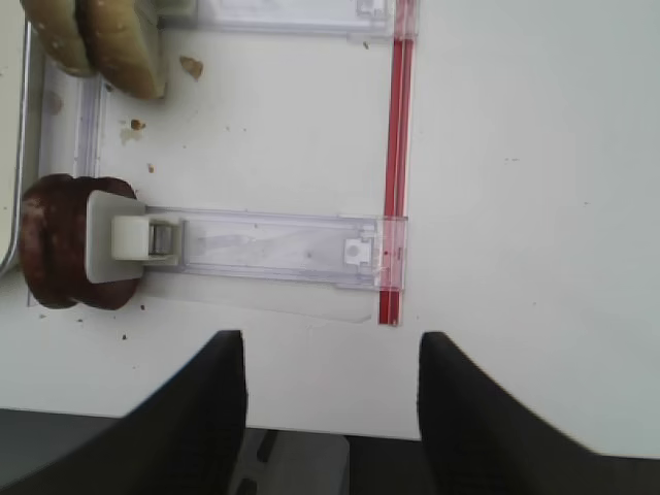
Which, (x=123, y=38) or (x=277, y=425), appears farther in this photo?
(x=277, y=425)

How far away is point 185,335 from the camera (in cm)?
26.4

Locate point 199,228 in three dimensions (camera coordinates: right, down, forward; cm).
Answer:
(-7.0, -0.2, 26.4)

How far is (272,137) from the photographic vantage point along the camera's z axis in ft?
0.869

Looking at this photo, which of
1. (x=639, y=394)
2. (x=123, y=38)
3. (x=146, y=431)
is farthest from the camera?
(x=639, y=394)

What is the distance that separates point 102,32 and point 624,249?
10.22 inches

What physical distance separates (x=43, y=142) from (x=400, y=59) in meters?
0.193

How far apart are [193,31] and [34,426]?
22.9 centimetres

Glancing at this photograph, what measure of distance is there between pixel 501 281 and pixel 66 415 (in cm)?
24.5

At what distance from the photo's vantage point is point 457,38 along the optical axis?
0.859 ft

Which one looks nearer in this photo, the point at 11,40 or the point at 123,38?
the point at 123,38

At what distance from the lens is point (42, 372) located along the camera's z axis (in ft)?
0.875

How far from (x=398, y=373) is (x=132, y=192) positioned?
16.1 cm

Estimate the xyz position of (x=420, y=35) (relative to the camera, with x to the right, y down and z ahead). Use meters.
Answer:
(0.045, -0.102, 0.263)

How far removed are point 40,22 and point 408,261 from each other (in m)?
0.190

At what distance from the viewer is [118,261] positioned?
0.738ft

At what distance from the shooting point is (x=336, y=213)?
26.2 centimetres

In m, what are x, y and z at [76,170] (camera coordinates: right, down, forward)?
(-0.135, -0.032, 0.269)

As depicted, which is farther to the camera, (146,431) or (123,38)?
(123,38)

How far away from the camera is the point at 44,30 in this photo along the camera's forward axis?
0.195 m

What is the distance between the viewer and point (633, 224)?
0.256 m

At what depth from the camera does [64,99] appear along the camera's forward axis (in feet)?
0.885

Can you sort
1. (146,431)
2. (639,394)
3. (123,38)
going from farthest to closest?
(639,394) → (123,38) → (146,431)
